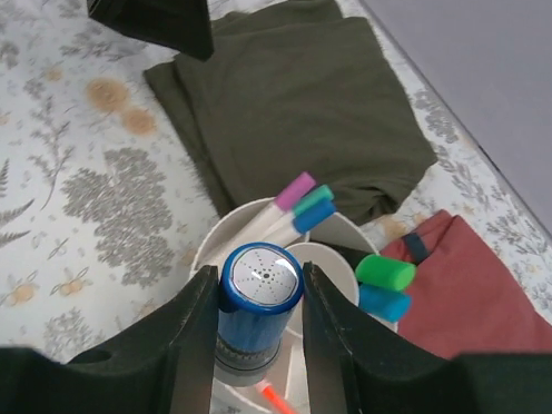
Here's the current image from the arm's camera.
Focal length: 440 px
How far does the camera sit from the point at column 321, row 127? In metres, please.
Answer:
About 0.440 metres.
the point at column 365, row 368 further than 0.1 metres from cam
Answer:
No.
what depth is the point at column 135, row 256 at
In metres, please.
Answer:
About 0.362 metres.
